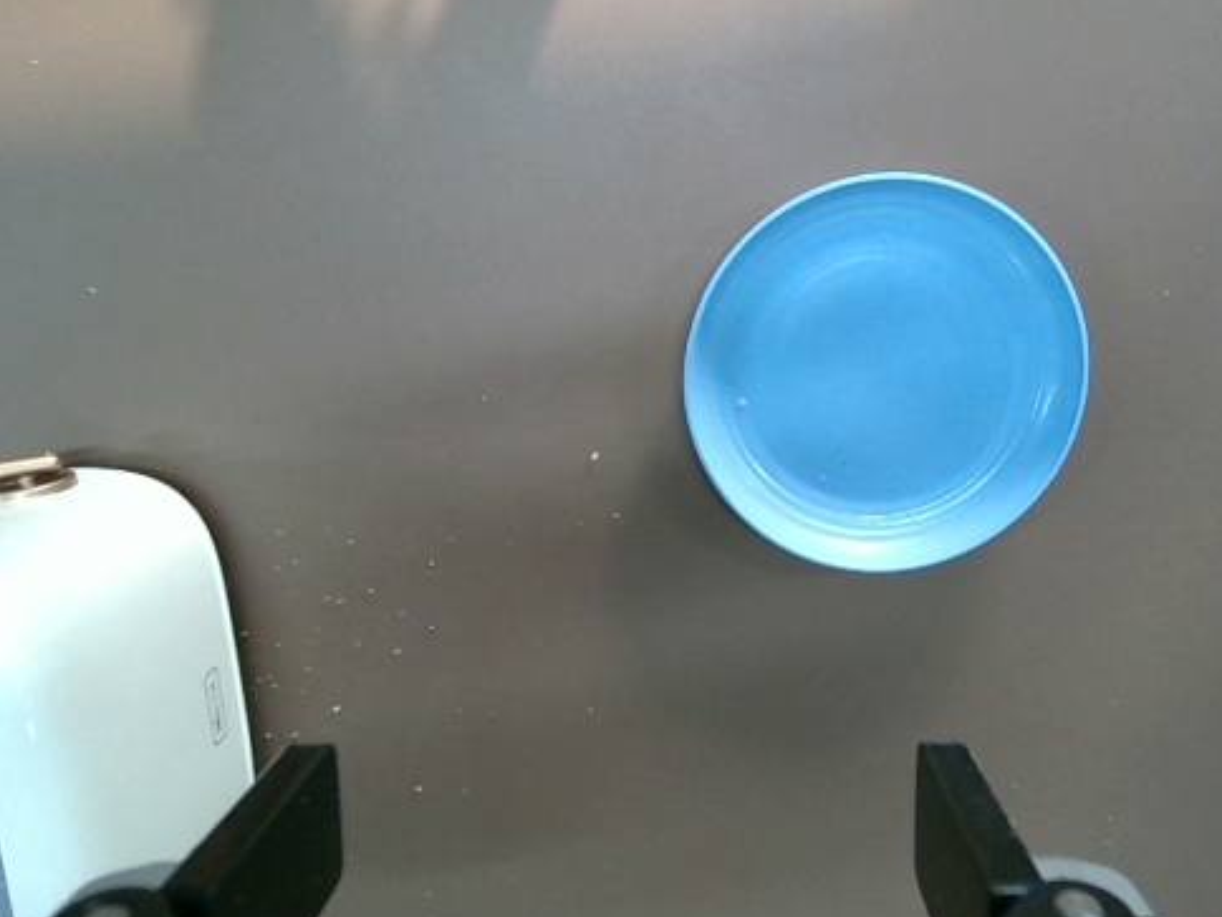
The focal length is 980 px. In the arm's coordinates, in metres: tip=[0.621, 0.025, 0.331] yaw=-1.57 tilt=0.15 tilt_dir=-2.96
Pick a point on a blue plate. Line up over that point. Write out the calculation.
Blue plate: at (889, 347)
Spot straight below the gripper: (653, 362)
Error right in the picture ≈ 0.120 m
Error up in the picture ≈ 0.006 m
Picture right, in the arm's axes = (cos(yaw), sin(yaw)) = (cos(-1.57), sin(-1.57)) = (0.001, -1.000)
Picture up, in the arm's axes = (-sin(yaw), cos(yaw)) = (1.000, 0.001)
Move = error right × picture right + error up × picture up = 0.120 × (0.001, -1.000) + 0.006 × (1.000, 0.001) = (0.006, -0.120) m
Target = tip + move = (0.621, 0.025) + (0.006, -0.120) = (0.627, -0.095) m
Length of the move = √(0.006² + (-0.120)²) = 0.120 m
Lined up before moving (within 0.02 m)? 0.120 ≥ 0.02, so no
